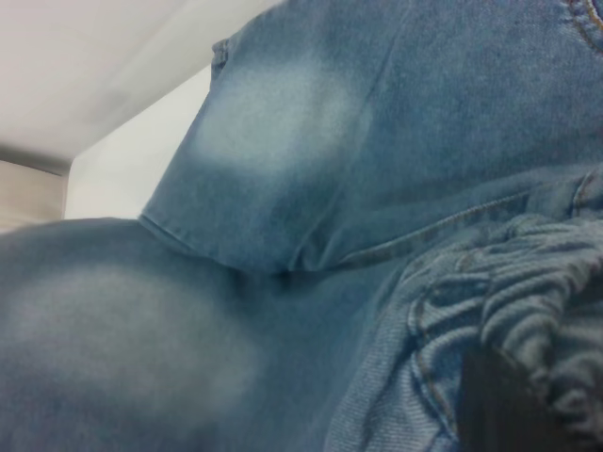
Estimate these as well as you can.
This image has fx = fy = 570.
- the spot at <40, 33> further than 30 cm from cam
= Yep
- Say the depth of the spot at <128, 58>. [cm] Just the number.
= 71.7
- Camera-to-spot at <33, 73> range, in cm? Just the number.
= 78.7
- If I drew a straight line from the spot at <14, 54> to the spot at <128, 58>, how long would it be, in cm? Just the number.
= 15.4
- depth from camera for the spot at <161, 121>
[cm] Just the number.
= 71.4
- Give the depth of the spot at <14, 54> relative to the camera. [cm] Just the number.
= 74.0
- the depth at the spot at <40, 28>, in cm? Just the number.
= 67.8
- I want to know how far the spot at <163, 126> is from the camera. [cm] Just the number.
= 70.8
